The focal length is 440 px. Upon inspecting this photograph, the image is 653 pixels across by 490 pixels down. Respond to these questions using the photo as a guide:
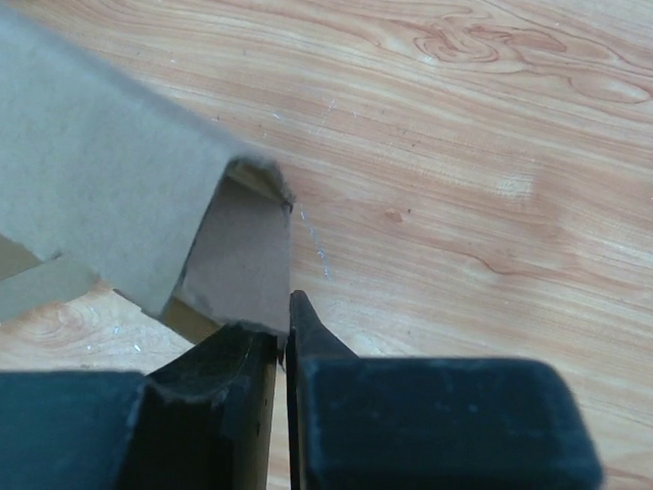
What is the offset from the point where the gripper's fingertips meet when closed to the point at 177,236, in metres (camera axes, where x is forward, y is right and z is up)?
(-0.083, -0.007, 0.018)

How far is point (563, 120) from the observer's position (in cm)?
24.2

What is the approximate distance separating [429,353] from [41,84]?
20.5 centimetres

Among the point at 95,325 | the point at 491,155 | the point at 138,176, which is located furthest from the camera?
the point at 491,155

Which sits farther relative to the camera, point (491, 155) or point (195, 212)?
point (491, 155)

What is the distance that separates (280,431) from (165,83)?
0.629 ft

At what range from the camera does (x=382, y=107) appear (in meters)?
0.24

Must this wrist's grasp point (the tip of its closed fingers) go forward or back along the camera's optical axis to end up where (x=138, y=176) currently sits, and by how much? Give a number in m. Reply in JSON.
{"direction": "back", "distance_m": 0.084}

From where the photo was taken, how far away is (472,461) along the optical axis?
3.1 cm

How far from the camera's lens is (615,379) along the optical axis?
231 millimetres

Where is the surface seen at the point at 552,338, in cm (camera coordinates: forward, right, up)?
(23.1, 11.5, -4.8)

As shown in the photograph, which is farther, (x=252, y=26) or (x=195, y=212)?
(x=252, y=26)

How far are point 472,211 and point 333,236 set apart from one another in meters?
0.07

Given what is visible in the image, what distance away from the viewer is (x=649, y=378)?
0.760 feet

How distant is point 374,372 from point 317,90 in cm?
22.1

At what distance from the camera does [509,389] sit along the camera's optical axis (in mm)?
34

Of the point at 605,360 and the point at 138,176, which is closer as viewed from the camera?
the point at 138,176

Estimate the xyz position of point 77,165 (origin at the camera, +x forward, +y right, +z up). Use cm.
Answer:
(6.4, -3.8, 1.2)

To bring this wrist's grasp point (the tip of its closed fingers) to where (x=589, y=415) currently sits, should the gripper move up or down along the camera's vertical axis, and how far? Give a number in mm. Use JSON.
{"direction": "down", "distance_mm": 69}

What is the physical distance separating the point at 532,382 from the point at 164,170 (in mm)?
55

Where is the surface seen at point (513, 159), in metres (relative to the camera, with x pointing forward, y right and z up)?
(0.238, 0.099, 0.045)

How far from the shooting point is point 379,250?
0.23 meters

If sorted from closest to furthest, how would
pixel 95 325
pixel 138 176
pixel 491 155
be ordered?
pixel 138 176 < pixel 95 325 < pixel 491 155

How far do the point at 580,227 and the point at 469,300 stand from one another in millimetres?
71

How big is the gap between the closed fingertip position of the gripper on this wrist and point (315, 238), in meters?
0.08

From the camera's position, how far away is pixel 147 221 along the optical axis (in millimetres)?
66

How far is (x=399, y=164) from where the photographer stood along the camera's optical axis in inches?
9.22
